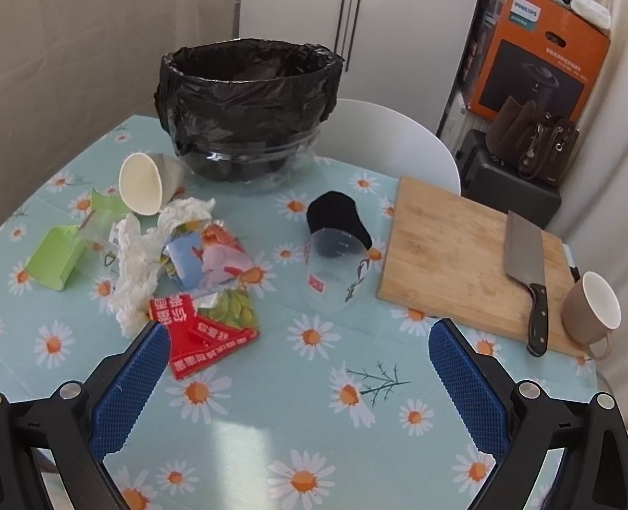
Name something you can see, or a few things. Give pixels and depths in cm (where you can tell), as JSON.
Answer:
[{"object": "red snack wrapper", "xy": [206, 335], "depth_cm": 30.1}, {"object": "clear plastic cup", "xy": [333, 273]}]

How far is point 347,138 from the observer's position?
60.7 cm

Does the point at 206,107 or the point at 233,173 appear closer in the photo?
the point at 206,107

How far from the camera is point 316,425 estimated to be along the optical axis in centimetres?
27.6

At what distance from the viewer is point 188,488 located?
215 millimetres

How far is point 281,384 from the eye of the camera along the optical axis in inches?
11.75

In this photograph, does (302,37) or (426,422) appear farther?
(302,37)

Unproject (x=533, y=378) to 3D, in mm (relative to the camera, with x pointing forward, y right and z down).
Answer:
(325, 288, 166)

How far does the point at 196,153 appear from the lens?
1.312 ft

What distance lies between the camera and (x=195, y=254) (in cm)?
33.9

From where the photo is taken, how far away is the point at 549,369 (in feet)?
1.095

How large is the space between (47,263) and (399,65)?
4.478 ft

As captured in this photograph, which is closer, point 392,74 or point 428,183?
point 428,183

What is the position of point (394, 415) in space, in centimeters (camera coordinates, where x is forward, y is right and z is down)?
(28.9, 8.2, 16.3)

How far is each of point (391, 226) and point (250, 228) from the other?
0.646 feet

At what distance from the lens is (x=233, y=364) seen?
0.994 ft

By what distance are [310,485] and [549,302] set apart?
1.334ft

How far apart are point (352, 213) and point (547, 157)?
2.756 feet
